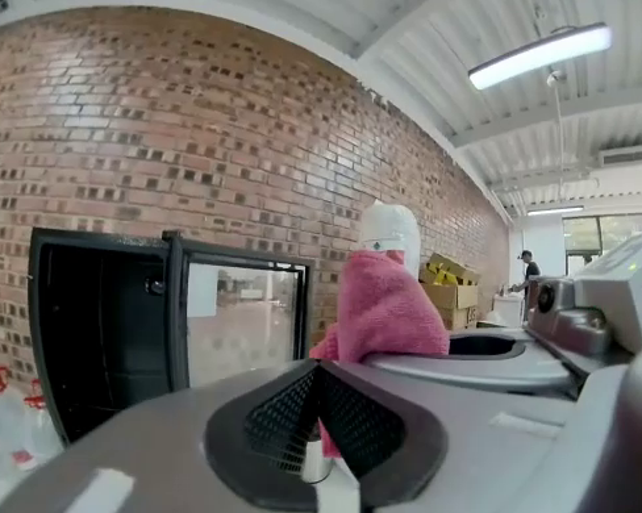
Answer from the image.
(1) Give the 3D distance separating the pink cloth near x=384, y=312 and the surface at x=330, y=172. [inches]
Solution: 45.7 in
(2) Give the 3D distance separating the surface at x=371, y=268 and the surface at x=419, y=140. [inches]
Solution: 86.9 in
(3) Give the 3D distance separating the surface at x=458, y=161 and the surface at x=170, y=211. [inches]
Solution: 104.8 in
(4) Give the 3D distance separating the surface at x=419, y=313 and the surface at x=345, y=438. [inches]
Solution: 3.1 in
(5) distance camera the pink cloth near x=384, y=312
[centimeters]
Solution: 11.0 cm
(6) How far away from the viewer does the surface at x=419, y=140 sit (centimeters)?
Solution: 172.9 cm
